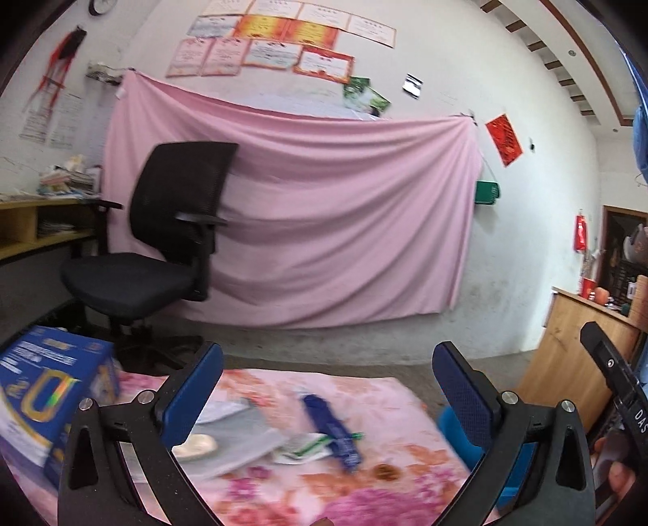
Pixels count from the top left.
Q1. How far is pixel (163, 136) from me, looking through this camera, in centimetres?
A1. I'd estimate 75.7 centimetres.

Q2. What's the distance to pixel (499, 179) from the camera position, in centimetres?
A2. 117.5 centimetres from the camera.

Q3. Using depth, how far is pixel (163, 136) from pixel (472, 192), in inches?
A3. Roughly 58.1 inches.

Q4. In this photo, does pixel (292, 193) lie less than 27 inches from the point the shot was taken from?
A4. Nope.

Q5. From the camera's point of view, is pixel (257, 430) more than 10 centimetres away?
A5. Yep.

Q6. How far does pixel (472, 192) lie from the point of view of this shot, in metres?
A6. Roughly 1.071 metres from the viewpoint.

